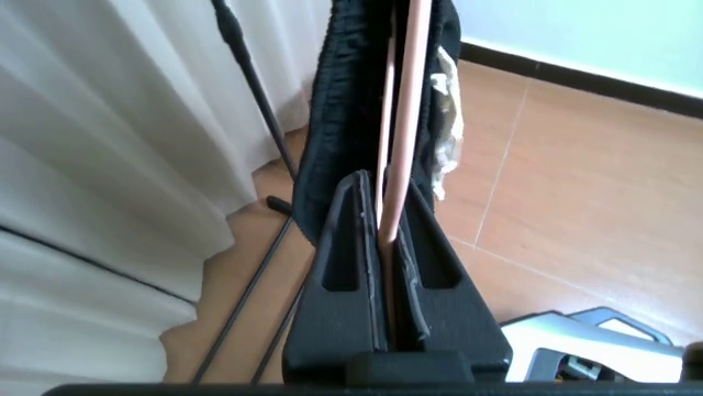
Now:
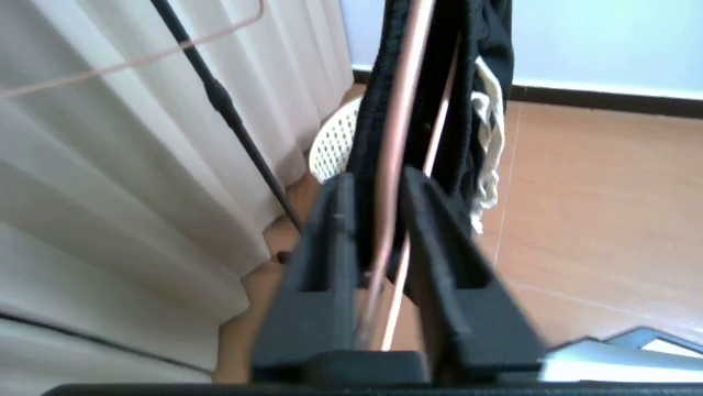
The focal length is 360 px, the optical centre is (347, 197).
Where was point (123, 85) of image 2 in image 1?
[125, 3]
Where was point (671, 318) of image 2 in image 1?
[630, 302]
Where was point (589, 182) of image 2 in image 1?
[582, 167]
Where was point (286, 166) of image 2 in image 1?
[288, 111]
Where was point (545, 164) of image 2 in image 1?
[543, 144]
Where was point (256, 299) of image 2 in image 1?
[242, 239]
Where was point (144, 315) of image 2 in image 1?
[133, 242]
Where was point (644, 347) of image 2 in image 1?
[601, 324]
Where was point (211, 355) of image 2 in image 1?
[196, 288]
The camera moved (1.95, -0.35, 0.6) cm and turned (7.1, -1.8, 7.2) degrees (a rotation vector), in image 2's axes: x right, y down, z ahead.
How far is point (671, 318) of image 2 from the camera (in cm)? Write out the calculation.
Match in image 1: (630, 302)
Lens distortion: small
Corrected for the turn = (630, 302) rotated by (-7.1, 1.8, -7.2) degrees = (675, 316)
Disparity in x = 675 - 671 = 4 px, too small to triangulate
Estimated depth ≈ 98.8 cm
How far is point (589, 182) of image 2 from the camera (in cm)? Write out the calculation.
Match in image 1: (582, 167)
Lens distortion: small
Corrected for the turn = (582, 167) rotated by (-7.1, 1.8, -7.2) degrees = (594, 181)
Disparity in x = 594 - 589 = 5 px, too small to triangulate
Estimated depth ≈ 127.8 cm
